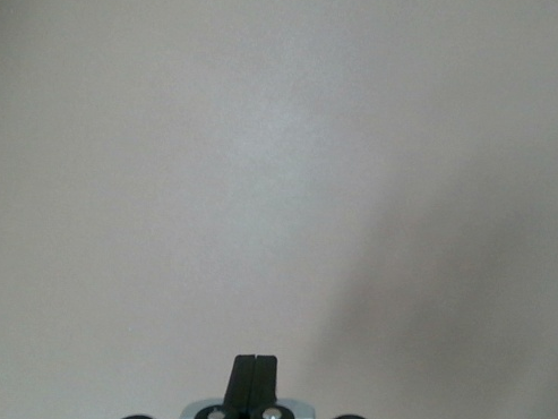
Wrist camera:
**How far is the point at (x=398, y=292) to the point at (x=357, y=327) in metres?**
0.05 m.

**How far into the scene is the point at (x=50, y=97), counting from the camera in metres?**
0.43 m.

**In this image, is the point at (x=196, y=240) over 0.2 m away from the camera? Reply YES or NO.**
YES.

**What distance is the point at (x=398, y=292) from the camera at in metres?**
0.40 m.

**Give me the range from the camera to the point at (x=62, y=340). Give it in metres.**
0.44 m.

**Measure the straight-line distance from the point at (x=62, y=340) to the point at (x=14, y=87). Give it in metres.**
0.26 m.

**Roughly how far is the point at (x=196, y=240) from the point at (x=50, y=97) in the actual scene in metres?**
0.20 m.

**From this vantage point, how far off is the point at (x=14, y=87) in metres?**
0.43 m.

